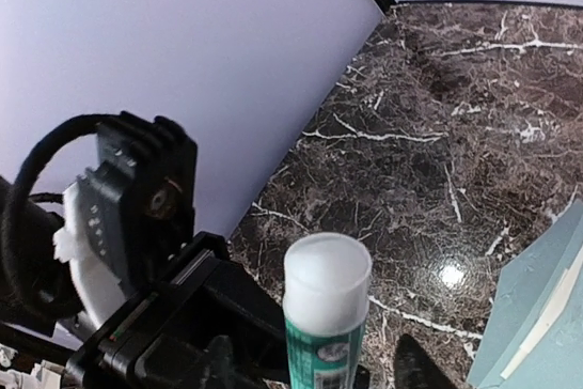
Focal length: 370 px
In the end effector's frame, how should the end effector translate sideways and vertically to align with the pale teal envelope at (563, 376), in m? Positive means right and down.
(0.229, 0.191)
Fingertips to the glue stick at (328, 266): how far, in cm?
3.1
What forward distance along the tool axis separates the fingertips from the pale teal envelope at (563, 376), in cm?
7.5
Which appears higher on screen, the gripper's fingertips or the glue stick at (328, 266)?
the glue stick at (328, 266)
